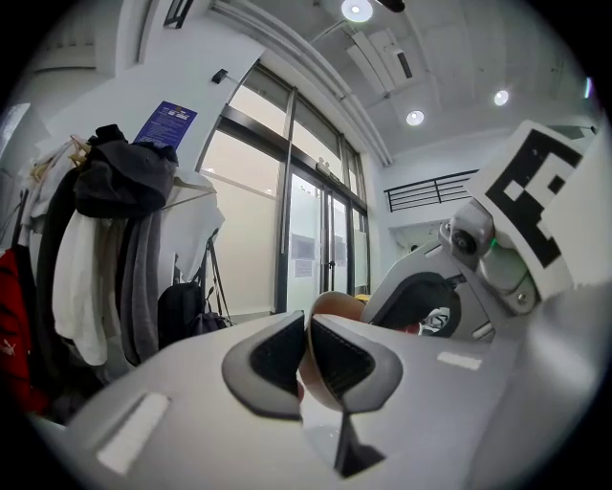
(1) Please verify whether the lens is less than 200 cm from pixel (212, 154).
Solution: Yes
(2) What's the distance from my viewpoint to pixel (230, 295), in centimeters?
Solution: In camera coordinates, pixel (230, 295) has a depth of 114.6 cm.
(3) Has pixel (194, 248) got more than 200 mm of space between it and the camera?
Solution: Yes
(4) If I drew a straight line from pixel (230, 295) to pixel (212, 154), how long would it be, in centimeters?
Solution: Measured point to point, pixel (230, 295) and pixel (212, 154) are 131.8 cm apart.
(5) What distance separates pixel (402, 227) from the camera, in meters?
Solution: From the viewpoint of this photo, pixel (402, 227) is 3.877 m away.
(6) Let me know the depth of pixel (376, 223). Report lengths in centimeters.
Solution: Pixel (376, 223) sits 327.6 cm from the camera.
